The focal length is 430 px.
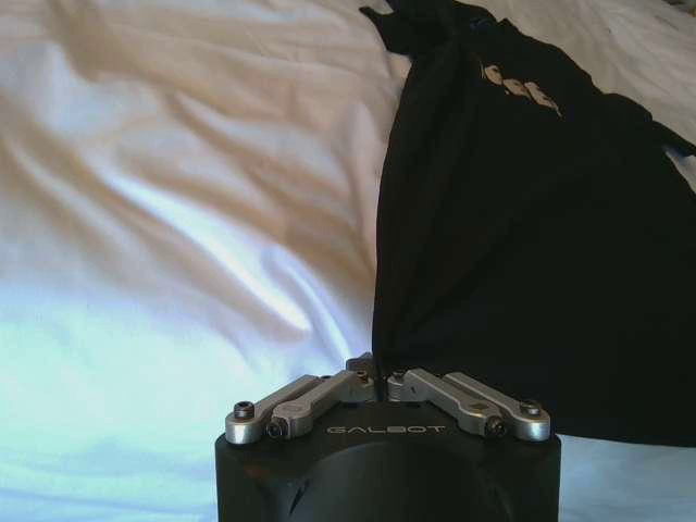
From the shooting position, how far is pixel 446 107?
0.392 m

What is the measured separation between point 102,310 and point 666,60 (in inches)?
46.88

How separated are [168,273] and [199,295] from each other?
21 millimetres

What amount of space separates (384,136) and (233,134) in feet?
0.399

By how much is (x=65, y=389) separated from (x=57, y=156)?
133 millimetres

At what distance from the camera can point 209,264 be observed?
0.810 ft

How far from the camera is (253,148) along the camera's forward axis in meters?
0.295

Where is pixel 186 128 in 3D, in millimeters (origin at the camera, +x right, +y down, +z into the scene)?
(-109, -91, 282)

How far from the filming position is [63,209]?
0.747 ft

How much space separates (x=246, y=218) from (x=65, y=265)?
0.098 metres

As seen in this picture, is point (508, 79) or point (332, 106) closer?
point (332, 106)

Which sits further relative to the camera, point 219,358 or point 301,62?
point 301,62

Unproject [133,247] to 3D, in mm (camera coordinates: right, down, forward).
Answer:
(-119, -10, 233)

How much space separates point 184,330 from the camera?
22.9cm

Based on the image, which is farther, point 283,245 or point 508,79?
point 508,79

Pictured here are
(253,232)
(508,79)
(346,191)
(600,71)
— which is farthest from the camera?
(600,71)

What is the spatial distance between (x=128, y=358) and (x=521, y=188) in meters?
0.321

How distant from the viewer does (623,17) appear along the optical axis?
3.530 ft

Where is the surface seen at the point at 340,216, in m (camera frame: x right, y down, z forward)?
(-0.007, -0.033, 0.291)

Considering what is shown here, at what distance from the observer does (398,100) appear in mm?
386

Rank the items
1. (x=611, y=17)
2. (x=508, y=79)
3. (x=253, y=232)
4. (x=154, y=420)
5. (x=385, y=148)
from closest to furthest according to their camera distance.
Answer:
1. (x=154, y=420)
2. (x=253, y=232)
3. (x=385, y=148)
4. (x=508, y=79)
5. (x=611, y=17)

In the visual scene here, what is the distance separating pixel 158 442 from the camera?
0.743ft

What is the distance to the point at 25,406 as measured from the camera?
194 millimetres
